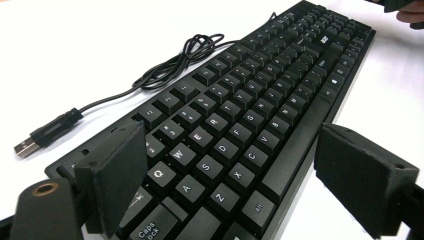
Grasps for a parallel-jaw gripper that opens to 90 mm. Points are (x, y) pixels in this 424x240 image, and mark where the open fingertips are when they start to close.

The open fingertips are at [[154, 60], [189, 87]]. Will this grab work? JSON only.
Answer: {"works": true}

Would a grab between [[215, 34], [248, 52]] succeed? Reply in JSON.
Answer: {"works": false, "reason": "slips"}

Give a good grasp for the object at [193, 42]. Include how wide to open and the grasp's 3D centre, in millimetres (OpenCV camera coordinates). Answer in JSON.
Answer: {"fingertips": [[144, 71], [175, 91]], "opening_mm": 43, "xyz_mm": [-50, -38, 212]}

